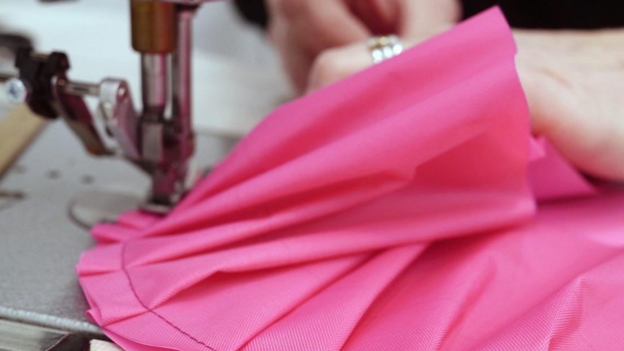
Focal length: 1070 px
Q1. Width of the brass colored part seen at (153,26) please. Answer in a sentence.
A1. The breadth of the brass colored part seen at (153,26) is about 14 mm.

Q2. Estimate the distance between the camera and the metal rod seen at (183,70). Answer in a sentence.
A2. The depth of the metal rod seen at (183,70) is 347 mm.

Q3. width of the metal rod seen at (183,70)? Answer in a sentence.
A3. The width of the metal rod seen at (183,70) is 6 mm.

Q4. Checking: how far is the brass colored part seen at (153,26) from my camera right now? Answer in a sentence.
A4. In this image, the depth of the brass colored part seen at (153,26) is roughly 331 mm.

